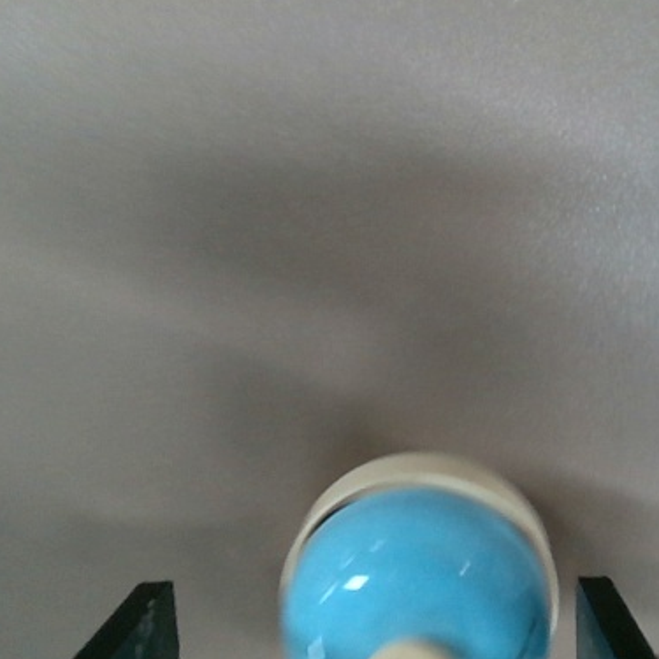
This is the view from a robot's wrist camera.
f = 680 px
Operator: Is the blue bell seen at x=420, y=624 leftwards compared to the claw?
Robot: No
